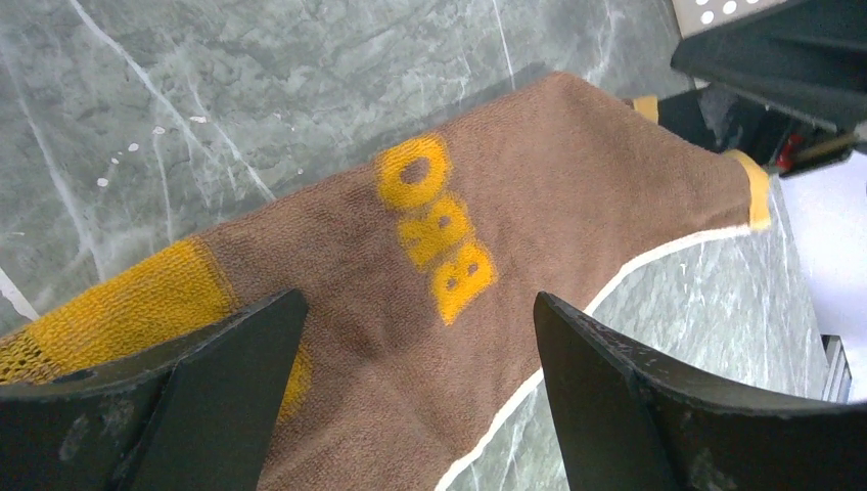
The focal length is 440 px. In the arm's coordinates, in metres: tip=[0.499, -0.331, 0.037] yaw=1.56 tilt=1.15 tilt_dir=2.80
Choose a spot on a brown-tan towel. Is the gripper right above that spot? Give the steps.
Brown-tan towel: at (513, 204)
Spot straight below the gripper: (383, 301)
Error right in the image: about 0.068 m
Error up in the image: about 0.049 m
Image right, in the arm's axes = (cos(yaw), sin(yaw)) = (cos(1.56), sin(1.56)) = (0.011, 1.000)
Image up, in the arm's axes = (-sin(yaw), cos(yaw)) = (-1.000, 0.011)
Move = error right * image right + error up * image up = 0.068 * (0.011, 1.000) + 0.049 * (-1.000, 0.011) = (-0.048, 0.069) m
New position = tip + move = (0.499, -0.331) + (-0.048, 0.069) = (0.451, -0.262) m
Length of the move = sqrt((-0.048)^2 + 0.069^2) = 0.084 m
Lined up (within 0.02 m)? 0.084 >= 0.02, so no
